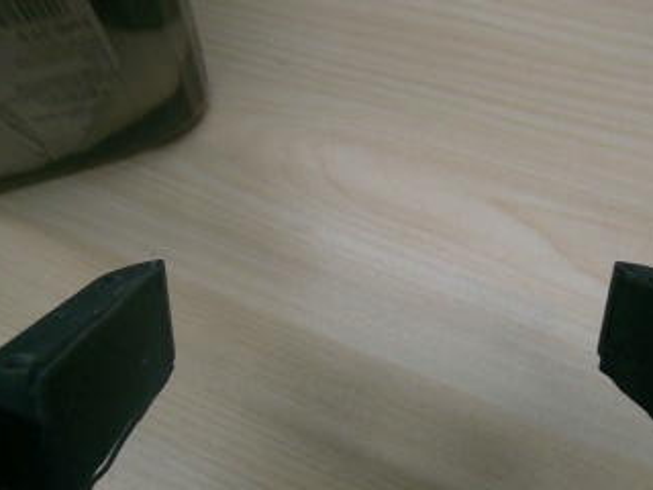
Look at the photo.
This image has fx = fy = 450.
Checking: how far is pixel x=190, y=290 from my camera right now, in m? Roughly 0.147 m
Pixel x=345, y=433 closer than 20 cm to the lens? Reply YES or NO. YES
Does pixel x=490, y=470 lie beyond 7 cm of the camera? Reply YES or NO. YES
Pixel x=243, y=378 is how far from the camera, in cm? Roughly 13.2 cm
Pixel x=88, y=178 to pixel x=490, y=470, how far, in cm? Roughly 16.9 cm
